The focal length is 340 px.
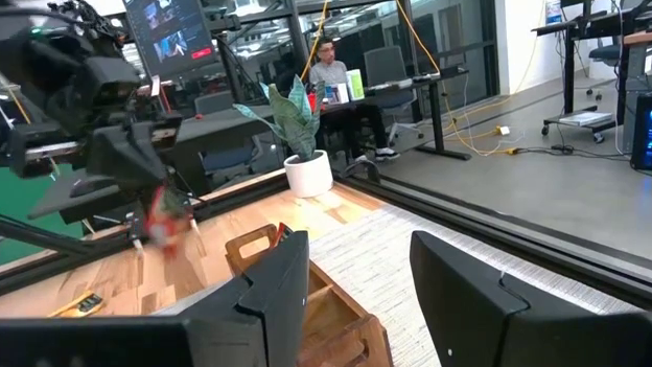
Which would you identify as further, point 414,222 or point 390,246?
point 414,222

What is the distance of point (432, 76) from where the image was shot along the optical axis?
8.892 ft

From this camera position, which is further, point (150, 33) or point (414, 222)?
point (150, 33)

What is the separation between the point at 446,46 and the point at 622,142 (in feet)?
7.726

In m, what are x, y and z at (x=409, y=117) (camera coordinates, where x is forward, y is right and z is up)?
(4.379, 1.077, 0.849)

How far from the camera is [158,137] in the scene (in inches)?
17.78

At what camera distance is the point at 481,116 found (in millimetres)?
4124

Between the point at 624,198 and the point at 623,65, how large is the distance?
0.963 m

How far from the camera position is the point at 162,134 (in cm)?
45.4

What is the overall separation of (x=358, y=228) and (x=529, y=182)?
230.6 centimetres

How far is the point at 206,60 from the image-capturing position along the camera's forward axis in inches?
41.81

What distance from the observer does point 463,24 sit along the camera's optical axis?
4.180 metres

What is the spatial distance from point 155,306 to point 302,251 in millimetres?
453

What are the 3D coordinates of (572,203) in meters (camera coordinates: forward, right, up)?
(1.986, 1.475, -0.119)

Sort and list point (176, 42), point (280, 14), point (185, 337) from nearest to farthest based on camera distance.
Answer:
point (185, 337) → point (176, 42) → point (280, 14)

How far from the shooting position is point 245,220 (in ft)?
2.227

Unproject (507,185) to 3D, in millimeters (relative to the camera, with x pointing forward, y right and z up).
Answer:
(2394, 1298, -15)

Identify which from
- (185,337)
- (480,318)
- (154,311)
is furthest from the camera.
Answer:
(154,311)

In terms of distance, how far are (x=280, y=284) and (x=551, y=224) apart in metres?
2.192

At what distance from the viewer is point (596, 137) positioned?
2.676 m

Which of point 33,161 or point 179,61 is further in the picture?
point 179,61

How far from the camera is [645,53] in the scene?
2128mm

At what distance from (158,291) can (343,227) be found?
289mm
